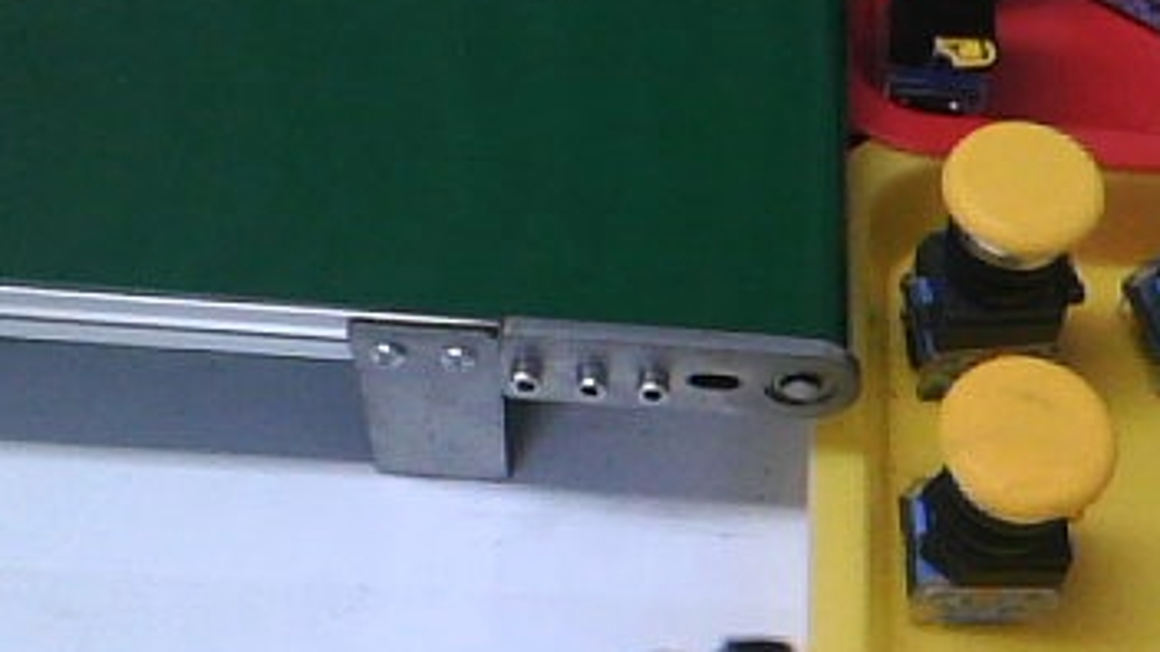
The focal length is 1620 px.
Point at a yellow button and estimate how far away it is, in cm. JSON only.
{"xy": [1023, 423], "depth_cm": 34.0}
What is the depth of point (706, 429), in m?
0.426
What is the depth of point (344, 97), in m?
0.386
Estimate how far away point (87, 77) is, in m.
0.384
